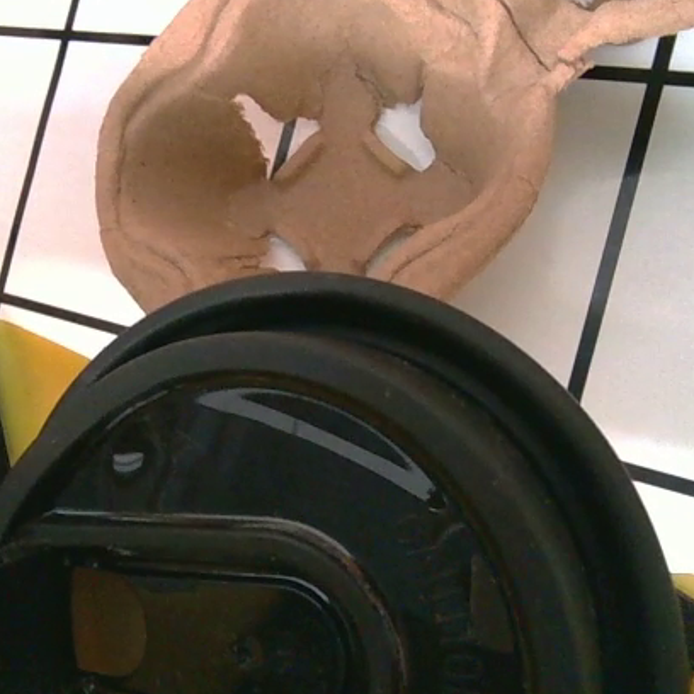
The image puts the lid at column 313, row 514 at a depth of 0.07 m.
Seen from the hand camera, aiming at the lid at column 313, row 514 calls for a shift up.
